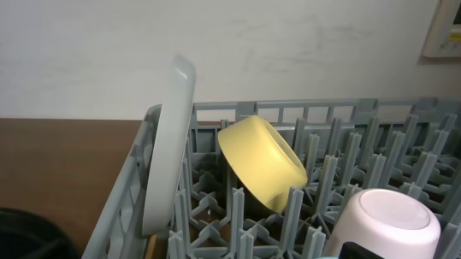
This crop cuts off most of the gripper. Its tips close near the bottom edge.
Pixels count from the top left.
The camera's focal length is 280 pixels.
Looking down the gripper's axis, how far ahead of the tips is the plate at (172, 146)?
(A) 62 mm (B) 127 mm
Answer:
(B)
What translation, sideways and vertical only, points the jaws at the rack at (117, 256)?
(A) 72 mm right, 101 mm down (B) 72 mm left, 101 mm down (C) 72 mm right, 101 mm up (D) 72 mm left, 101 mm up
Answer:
(B)
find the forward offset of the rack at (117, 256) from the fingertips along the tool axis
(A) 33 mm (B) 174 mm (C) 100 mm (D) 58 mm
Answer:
(C)
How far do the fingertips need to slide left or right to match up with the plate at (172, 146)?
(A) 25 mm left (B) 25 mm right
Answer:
(A)
